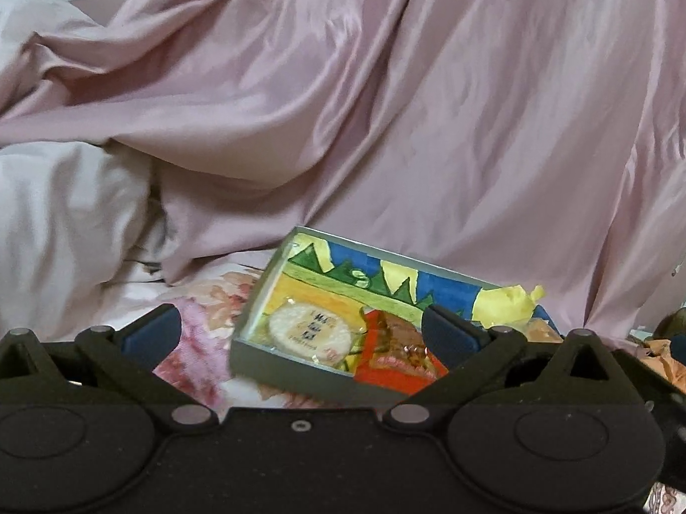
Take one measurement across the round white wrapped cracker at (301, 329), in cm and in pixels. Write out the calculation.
Physical span ≈ 7.4 cm
Edges: (268, 317), (351, 347)
Apparent span = √((351 − 268)² + (347 − 317)²) = 88 px
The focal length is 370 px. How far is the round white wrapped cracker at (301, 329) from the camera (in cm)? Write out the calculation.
Depth = focal length × physical span / apparent span = 370 × 7.4 / 88 = 31.1 cm
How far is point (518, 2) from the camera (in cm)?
45.4
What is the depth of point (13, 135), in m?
0.26
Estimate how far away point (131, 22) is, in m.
0.36
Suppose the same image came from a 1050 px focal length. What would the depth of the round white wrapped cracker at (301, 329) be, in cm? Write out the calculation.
Depth = focal length × physical span / apparent span = 1050 × 7.4 / 88 = 88.3 cm
